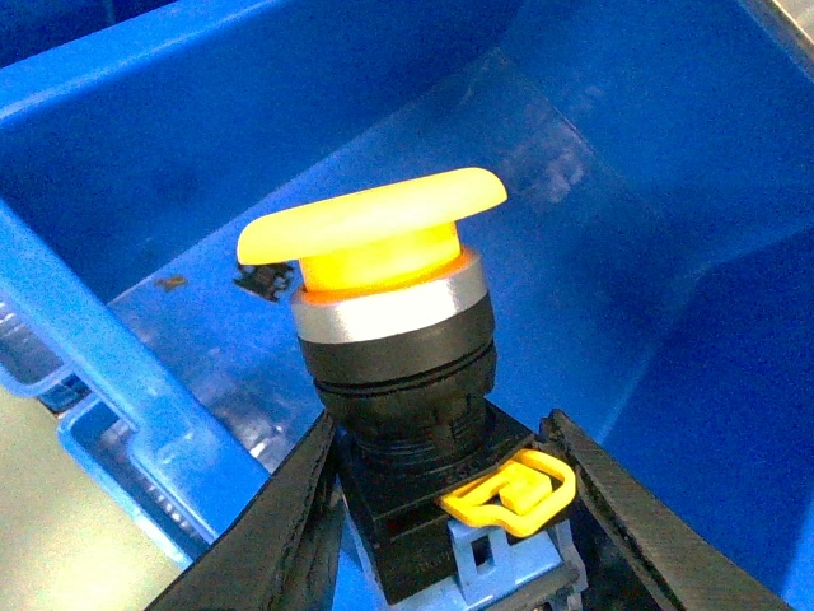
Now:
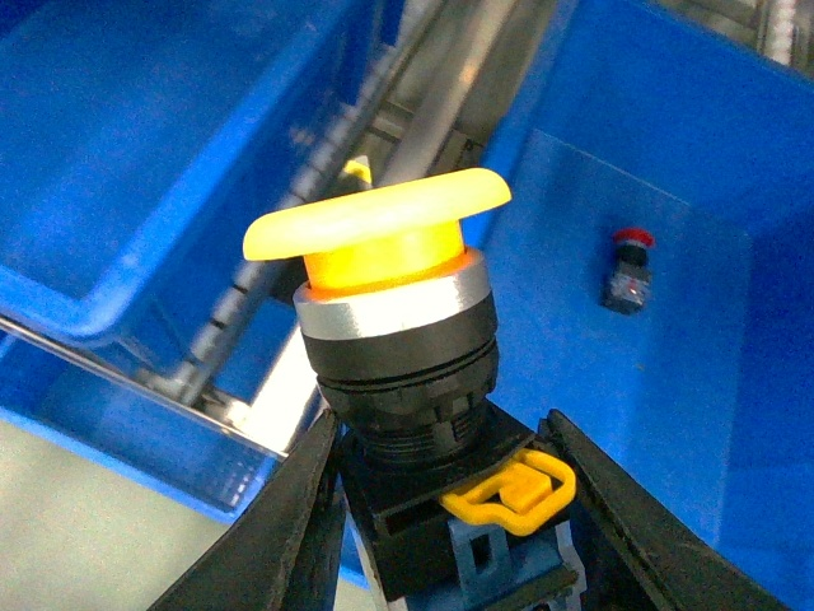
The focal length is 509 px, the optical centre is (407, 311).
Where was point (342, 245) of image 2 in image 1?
moved
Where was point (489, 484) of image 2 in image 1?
moved
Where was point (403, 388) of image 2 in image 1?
moved
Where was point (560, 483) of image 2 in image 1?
on the gripper
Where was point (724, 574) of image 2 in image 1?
on the gripper
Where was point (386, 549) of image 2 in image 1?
on the gripper
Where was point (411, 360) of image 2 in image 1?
moved
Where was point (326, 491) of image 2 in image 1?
on the gripper
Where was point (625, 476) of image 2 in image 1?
on the gripper
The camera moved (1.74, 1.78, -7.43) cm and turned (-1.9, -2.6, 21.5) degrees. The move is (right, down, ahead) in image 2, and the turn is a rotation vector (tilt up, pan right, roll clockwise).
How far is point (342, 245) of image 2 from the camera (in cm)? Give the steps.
In image 1: it moved, so can't triangulate
Estimated depth ≈ 6.9 cm
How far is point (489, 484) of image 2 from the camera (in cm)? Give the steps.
In image 1: it moved, so can't triangulate
Estimated depth ≈ 7.6 cm
